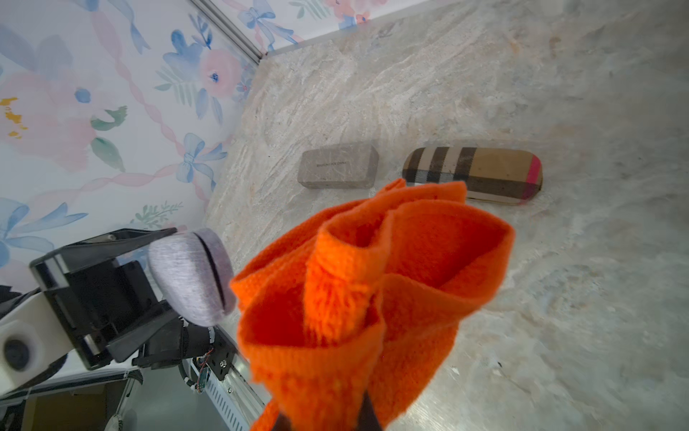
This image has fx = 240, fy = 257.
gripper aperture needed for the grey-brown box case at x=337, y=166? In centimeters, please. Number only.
7.7
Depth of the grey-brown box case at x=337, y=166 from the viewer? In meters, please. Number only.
0.440
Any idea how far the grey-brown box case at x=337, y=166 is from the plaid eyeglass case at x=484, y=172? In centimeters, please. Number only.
23.1
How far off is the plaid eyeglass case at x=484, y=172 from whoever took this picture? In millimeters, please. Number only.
298
